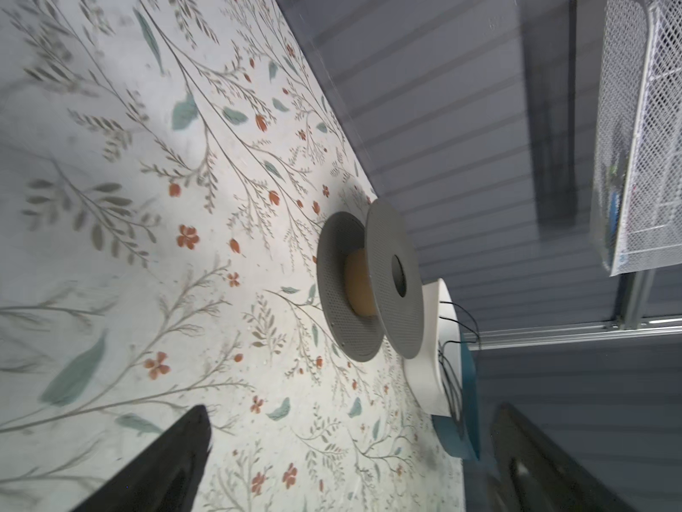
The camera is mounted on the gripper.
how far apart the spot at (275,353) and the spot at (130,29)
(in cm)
24.4 cm or so.
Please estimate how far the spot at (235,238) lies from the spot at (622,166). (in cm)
Best guess: 47.6 cm.
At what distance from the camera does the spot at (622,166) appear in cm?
It's about 35.8 cm away.
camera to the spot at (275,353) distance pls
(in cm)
25.3 cm.
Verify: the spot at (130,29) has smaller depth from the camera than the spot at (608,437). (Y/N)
Y
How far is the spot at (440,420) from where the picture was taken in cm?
That's 56.3 cm.
